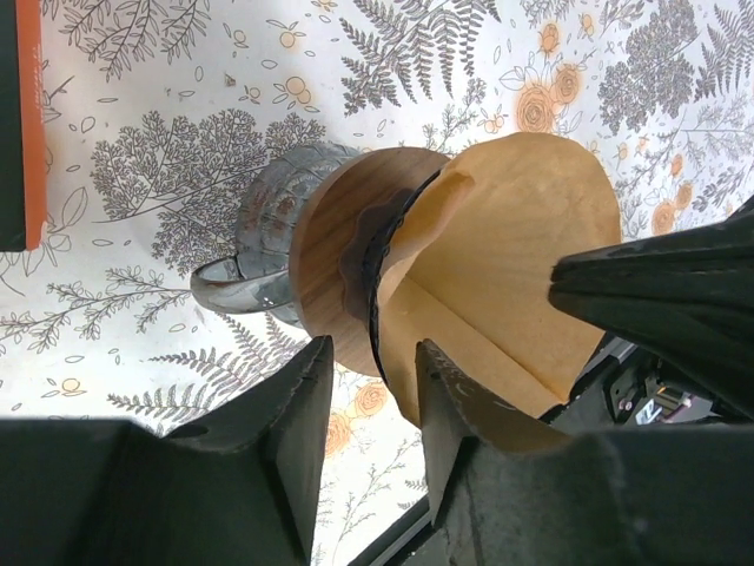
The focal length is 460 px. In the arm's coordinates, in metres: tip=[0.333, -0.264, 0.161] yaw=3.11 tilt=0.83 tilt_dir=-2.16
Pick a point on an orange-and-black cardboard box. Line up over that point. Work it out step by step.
Orange-and-black cardboard box: pixel (21, 126)
Where the gripper would land: (372, 346)
Offset right in the picture ≈ -0.096 m
Offset up in the picture ≈ 0.071 m
Picture right, in the arm's axes = (cos(yaw), sin(yaw)) = (cos(3.11), sin(3.11)) = (-1.000, 0.032)
Picture up, in the arm's axes = (-sin(yaw), cos(yaw)) = (-0.032, -1.000)
Move = offset right × picture right + offset up × picture up = -0.096 × (-1.000, 0.032) + 0.071 × (-0.032, -1.000) = (0.094, -0.074) m
Target = tip + move = (0.333, -0.264) + (0.094, -0.074) = (0.427, -0.338) m
Length of the move = √(0.094² + (-0.074)²) = 0.120 m
Lined up to begin with (within 0.02 m)? 0.120 ≥ 0.02, so no
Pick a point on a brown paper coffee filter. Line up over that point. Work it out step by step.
Brown paper coffee filter: pixel (524, 201)
Where the gripper would land: (372, 346)
Offset right in the picture ≈ 0.039 m
Offset up in the picture ≈ 0.047 m
Picture right, in the arm's axes = (cos(yaw), sin(yaw)) = (cos(3.11), sin(3.11)) = (-1.000, 0.032)
Picture up, in the arm's axes = (-sin(yaw), cos(yaw)) = (-0.032, -1.000)
Move = offset right × picture right + offset up × picture up = 0.039 × (-1.000, 0.032) + 0.047 × (-0.032, -1.000) = (-0.041, -0.046) m
Target = tip + move = (0.333, -0.264) + (-0.041, -0.046) = (0.292, -0.310) m
Length of the move = √((-0.041)² + (-0.046)²) = 0.062 m
Lined up to begin with (within 0.02 m)? 0.062 ≥ 0.02, so no
